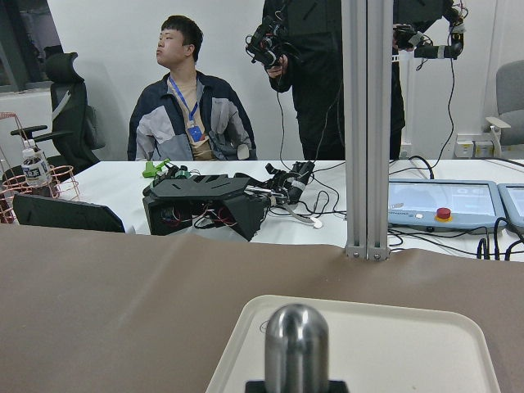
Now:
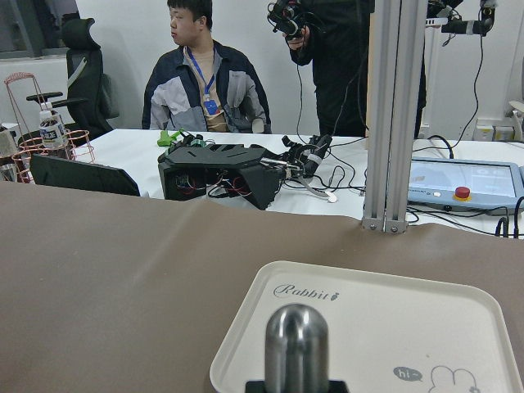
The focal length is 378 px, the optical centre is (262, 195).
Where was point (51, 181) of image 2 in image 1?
[35, 220]
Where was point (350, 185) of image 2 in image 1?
[334, 210]
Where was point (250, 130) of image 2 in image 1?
[236, 156]
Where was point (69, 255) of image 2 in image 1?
[52, 299]
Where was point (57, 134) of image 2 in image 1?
[41, 172]
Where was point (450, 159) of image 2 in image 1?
[431, 179]
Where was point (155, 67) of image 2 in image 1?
[140, 98]
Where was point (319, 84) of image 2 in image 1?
[300, 110]
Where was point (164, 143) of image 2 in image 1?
[150, 174]
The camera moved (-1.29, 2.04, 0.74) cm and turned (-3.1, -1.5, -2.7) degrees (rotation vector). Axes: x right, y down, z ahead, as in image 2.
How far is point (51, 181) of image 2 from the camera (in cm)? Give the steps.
Match in image 1: (35, 220)
Lens distortion: small
With the camera's turn undone = (35, 220) rotated by (3.1, 1.5, 2.7) degrees = (48, 189)
Shift in y = 189 − 181 = 8 px, too small to triangulate
Depth ≈ 99.5 cm
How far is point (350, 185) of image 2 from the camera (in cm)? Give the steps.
Match in image 1: (334, 210)
Lens distortion: small
With the camera's turn undone = (334, 210) rotated by (3.1, 1.5, 2.7) degrees = (344, 193)
Shift in y = 193 − 185 = 8 px, too small to triangulate
Depth ≈ 100.5 cm
